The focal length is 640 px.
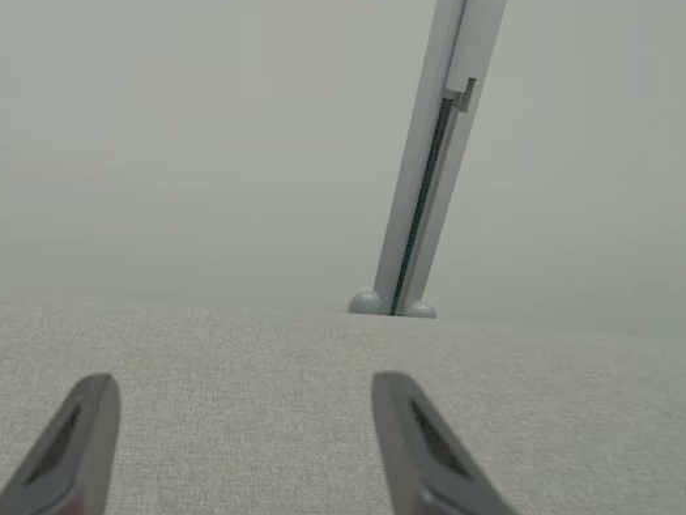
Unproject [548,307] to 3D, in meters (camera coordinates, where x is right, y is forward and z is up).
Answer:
(0.265, 0.861, -0.067)

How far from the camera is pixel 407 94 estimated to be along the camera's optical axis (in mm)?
744

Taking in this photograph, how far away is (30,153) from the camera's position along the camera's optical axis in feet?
2.278

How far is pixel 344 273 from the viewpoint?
81.6 centimetres

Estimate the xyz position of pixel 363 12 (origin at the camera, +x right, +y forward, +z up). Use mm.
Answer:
(20, 703, 252)

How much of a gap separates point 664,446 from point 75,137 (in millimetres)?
626

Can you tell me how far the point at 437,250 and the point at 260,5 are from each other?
1.125 ft

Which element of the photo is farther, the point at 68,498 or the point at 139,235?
the point at 139,235

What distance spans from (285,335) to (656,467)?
0.747 ft

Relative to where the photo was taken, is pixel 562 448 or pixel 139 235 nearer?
pixel 562 448

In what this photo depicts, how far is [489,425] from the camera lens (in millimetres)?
355

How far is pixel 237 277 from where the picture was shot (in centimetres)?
79.2

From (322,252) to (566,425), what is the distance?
46.7 centimetres

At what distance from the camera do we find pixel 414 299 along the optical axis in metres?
0.831

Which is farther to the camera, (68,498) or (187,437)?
(187,437)

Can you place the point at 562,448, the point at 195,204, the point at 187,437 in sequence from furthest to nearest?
the point at 195,204, the point at 562,448, the point at 187,437

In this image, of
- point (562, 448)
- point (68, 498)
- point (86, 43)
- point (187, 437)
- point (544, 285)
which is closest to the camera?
point (68, 498)

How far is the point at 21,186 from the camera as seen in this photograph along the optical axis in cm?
70.5

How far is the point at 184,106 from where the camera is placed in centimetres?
70.6

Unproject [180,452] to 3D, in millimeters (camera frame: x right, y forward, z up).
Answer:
(-76, 290, -93)

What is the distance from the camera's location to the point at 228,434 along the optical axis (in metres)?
0.309

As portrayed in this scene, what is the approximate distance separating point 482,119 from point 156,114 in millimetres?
360

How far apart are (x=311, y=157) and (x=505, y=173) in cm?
22.4
